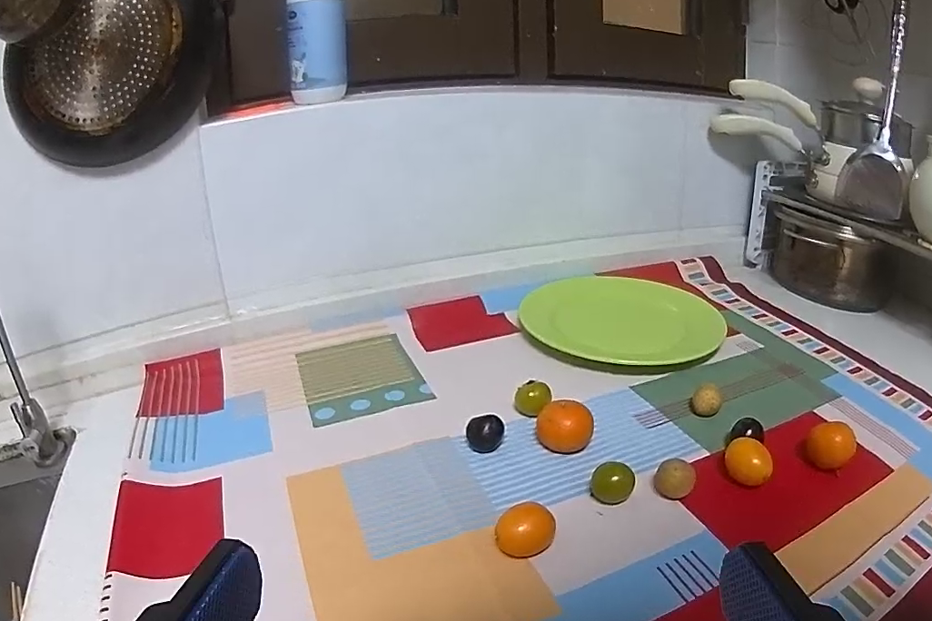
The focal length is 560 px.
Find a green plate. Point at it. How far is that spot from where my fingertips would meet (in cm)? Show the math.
Where the fingertips would meet: at (488, 530), depth: about 13.1 cm
Green plate: at (605, 320), depth: about 59.0 cm
Ahead = object depth - fingertip depth = 59.0 - 13.1 = 45.9 cm
Right of the fingertips: about 12.5 cm
Down from the fingertips: about -10.4 cm
Total distance = sqrt(ahead^2 + right^2 + down^2) = sqrt(45.9^2 + 12.5^2 + (-10.4)^2) = 48.7 cm
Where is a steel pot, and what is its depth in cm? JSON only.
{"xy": [827, 262], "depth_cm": 62.1}
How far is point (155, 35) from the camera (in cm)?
34.7
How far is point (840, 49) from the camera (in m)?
0.593
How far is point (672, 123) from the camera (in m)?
0.639
